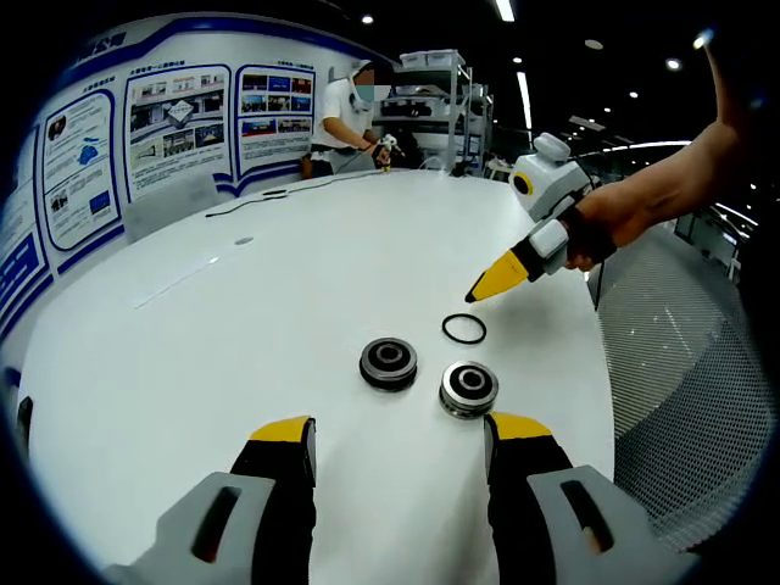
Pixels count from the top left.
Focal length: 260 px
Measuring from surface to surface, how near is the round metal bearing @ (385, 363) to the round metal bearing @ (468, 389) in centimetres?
about 2.0 centimetres
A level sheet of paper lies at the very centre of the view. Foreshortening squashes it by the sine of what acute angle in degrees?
about 32°
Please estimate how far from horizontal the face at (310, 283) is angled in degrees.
about 0°
